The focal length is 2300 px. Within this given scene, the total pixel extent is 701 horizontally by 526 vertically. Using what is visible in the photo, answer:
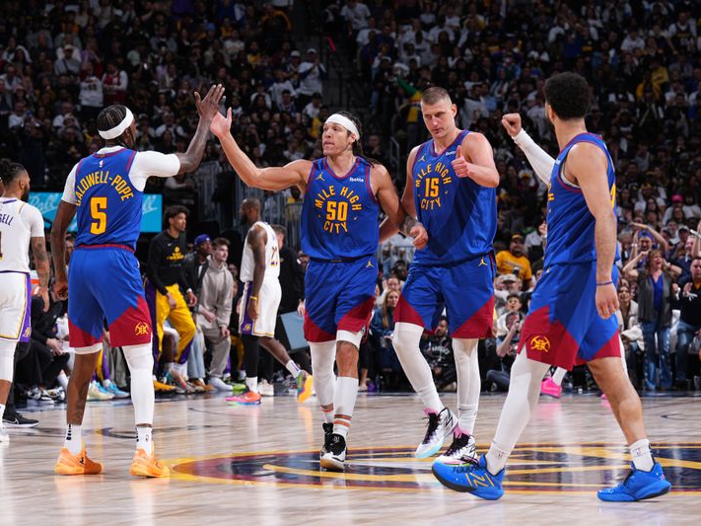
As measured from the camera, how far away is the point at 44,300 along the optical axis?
56.4 ft

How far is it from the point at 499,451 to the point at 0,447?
6325mm

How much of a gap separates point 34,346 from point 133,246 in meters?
11.6

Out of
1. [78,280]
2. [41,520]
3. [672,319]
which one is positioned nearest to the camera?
[41,520]

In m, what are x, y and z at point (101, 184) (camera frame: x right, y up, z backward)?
(-1.38, 0.44, -12.75)

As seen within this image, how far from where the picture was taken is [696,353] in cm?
2675

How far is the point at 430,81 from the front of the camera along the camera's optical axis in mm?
41124

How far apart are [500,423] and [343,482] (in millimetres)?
1360

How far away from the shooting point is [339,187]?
1359cm

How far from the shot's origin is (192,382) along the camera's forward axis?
28501 mm

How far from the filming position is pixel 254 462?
13594 mm

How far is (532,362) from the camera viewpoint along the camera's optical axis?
10.5 metres

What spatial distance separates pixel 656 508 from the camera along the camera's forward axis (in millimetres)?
9796

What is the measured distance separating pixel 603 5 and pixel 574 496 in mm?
35514

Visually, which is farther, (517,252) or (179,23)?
(179,23)

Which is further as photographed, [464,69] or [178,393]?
[464,69]

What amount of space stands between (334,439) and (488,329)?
4.22ft

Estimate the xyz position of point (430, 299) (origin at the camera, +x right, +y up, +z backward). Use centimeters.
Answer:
(47, -21, -1344)

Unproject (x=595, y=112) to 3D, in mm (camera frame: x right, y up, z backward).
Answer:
(4274, 2637, -40185)

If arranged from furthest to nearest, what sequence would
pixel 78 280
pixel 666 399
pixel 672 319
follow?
pixel 672 319
pixel 666 399
pixel 78 280

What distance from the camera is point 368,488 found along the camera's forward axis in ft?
36.9

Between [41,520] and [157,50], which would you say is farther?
[157,50]

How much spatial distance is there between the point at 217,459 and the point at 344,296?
140cm
